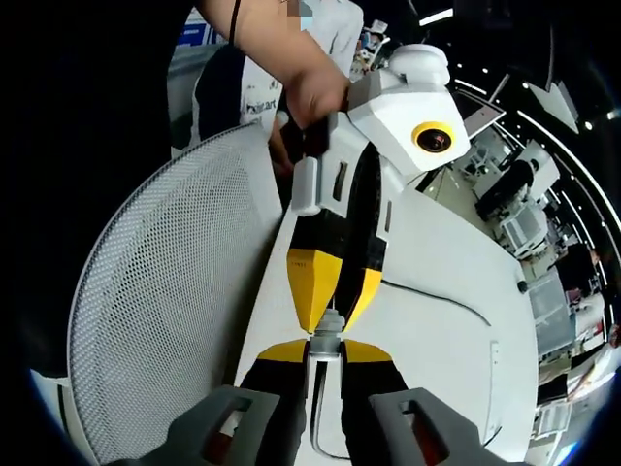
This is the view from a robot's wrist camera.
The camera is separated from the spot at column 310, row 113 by 131 millimetres.
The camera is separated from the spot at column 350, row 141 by 115 millimetres.
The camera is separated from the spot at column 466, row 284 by 427 millimetres.
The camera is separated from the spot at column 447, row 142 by 97 millimetres.
